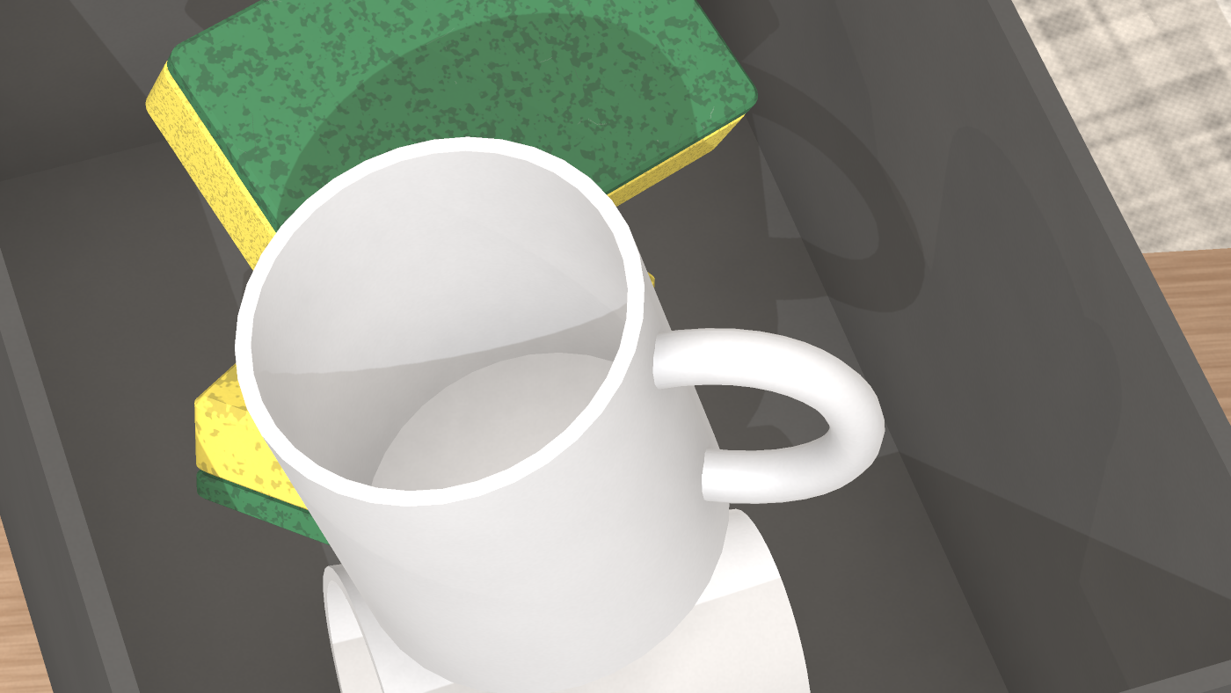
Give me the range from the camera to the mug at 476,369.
77.8 cm

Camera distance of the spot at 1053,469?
78.3 cm

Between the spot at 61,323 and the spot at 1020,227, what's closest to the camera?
the spot at 1020,227

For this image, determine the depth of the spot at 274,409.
70.9 cm

